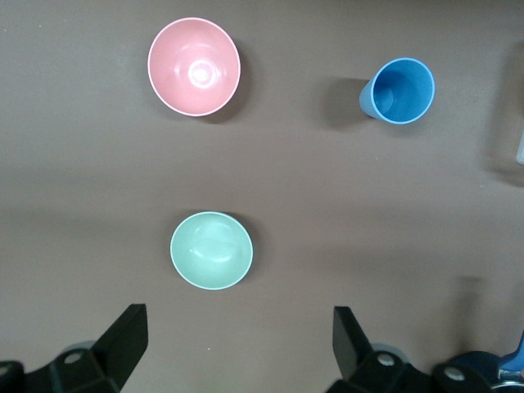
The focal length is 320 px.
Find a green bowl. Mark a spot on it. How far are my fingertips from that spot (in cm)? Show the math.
Where the fingertips would meet: at (243, 313), depth ≈ 16.4 cm
Green bowl: at (211, 246), depth ≈ 56.2 cm
Forward = object depth - fingertip depth = 56.2 - 16.4 = 39.8 cm
Right of the fingertips ≈ -8.2 cm
Down from the fingertips ≈ 2.6 cm
Total distance = √(forward² + right² + down²) = √(39.8² + (-8.2)² + 2.6²) = 40.7 cm
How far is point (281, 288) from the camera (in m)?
0.579
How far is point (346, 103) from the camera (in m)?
0.512
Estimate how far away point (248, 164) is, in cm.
53.6
